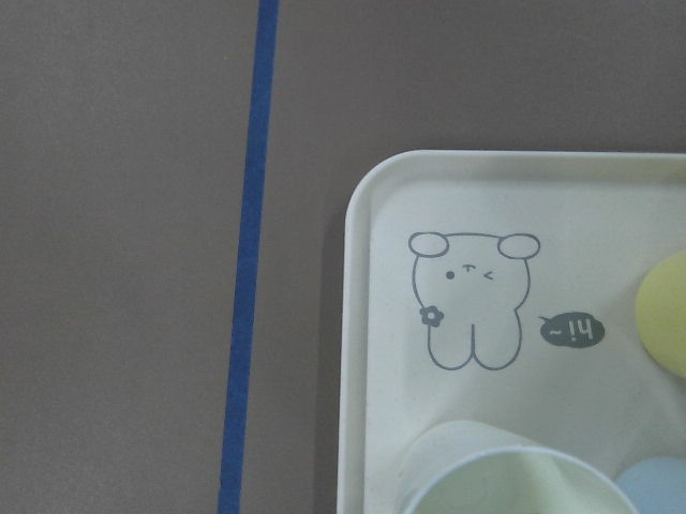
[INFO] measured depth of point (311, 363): 22.8 centimeters
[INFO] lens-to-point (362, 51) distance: 24.3 centimeters
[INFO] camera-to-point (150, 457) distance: 22.6 centimeters
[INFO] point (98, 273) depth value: 23.5 centimeters
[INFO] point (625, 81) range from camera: 23.7 centimeters
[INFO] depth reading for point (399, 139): 23.8 centimeters
